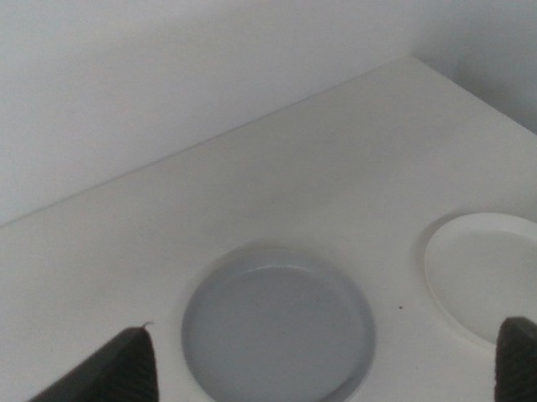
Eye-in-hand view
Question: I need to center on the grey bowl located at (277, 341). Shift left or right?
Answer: Left.

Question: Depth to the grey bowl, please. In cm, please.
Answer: 54.9 cm.

